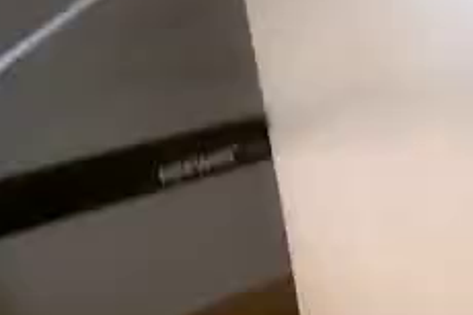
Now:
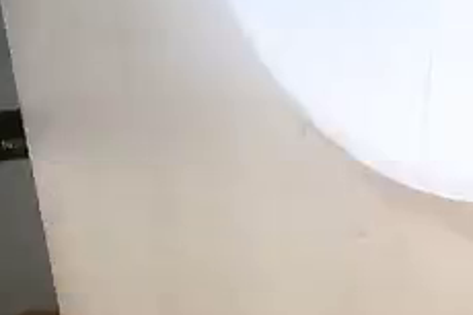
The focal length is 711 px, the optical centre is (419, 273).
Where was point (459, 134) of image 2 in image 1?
out of view
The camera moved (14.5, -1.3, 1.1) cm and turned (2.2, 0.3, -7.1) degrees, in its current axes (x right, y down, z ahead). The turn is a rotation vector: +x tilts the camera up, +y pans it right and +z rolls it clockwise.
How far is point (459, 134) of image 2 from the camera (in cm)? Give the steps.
Same point in image 1: out of view, so can't triangulate
Depth by eye ≈ 13.0 cm
